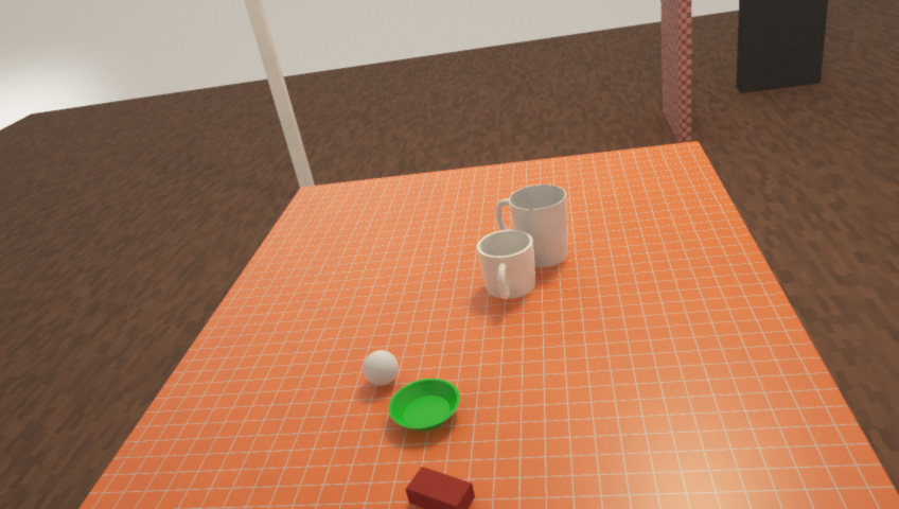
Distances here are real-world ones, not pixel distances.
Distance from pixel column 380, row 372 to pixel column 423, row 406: 0.071 meters
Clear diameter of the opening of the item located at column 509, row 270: 0.073 meters
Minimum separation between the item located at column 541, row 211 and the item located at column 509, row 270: 0.011 meters
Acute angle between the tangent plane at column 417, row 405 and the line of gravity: 89 deg
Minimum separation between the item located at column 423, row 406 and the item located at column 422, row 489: 0.058 meters
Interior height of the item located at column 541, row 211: 0.096 meters
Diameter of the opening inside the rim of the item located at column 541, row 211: 0.083 meters
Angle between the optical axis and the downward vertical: 61 deg
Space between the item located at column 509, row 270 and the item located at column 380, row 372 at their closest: 0.175 meters
